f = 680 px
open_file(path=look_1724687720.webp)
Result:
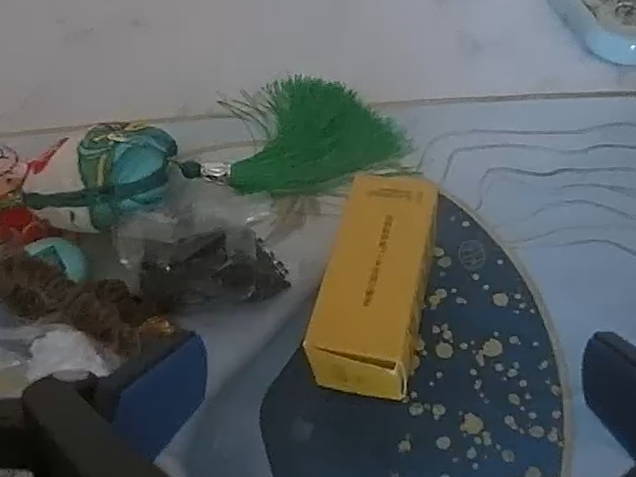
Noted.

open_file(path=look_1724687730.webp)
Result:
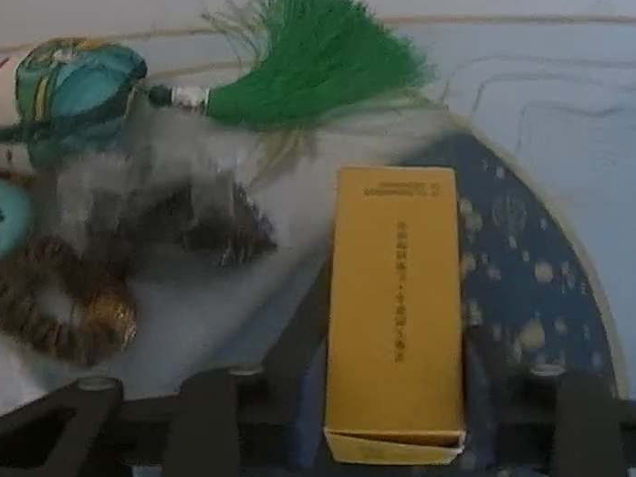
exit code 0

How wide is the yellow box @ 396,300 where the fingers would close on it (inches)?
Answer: 1.1
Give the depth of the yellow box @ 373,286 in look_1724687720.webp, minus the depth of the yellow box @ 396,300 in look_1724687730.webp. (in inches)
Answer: 3.0
